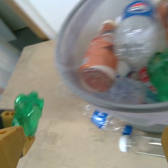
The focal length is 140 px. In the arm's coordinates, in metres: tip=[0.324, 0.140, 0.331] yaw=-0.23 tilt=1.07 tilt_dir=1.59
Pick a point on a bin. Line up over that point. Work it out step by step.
Bin: at (145, 112)
Going straight down, the gripper lands at: (146, 158)
Error right in the image ≈ 0.034 m
Error up in the image ≈ 0.022 m
Image right, in the arm's axes = (cos(yaw), sin(yaw)) = (cos(-0.23), sin(-0.23)) = (0.974, -0.228)
Image up, in the arm's axes = (-sin(yaw), cos(yaw)) = (0.228, 0.974)
Move = error right × image right + error up × image up = 0.034 × (0.974, -0.228) + 0.022 × (0.228, 0.974) = (0.038, 0.014) m
New position = tip + move = (0.324, 0.140) + (0.038, 0.014) = (0.362, 0.154) m
Distance to move = √(0.038² + 0.014²) = 0.040 m
Lined up before the move (within 0.02 m)? 0.040 ≥ 0.02, so no
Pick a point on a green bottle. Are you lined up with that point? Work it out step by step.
Green bottle: at (28, 110)
Going straight down, the gripper lands at: (146, 158)
Error right in the image ≈ -0.188 m
Error up in the image ≈ 0.077 m
Image right, in the arm's axes = (cos(yaw), sin(yaw)) = (cos(-0.23), sin(-0.23)) = (0.974, -0.228)
Image up, in the arm's axes = (-sin(yaw), cos(yaw)) = (0.228, 0.974)
Move = error right × image right + error up × image up = -0.188 × (0.974, -0.228) + 0.077 × (0.228, 0.974) = (-0.166, 0.118) m
New position = tip + move = (0.324, 0.140) + (-0.166, 0.118) = (0.158, 0.258) m
Distance to move = √((-0.166)² + 0.118²) = 0.204 m
Lined up (within 0.02 m)? 0.204 ≥ 0.02, so no
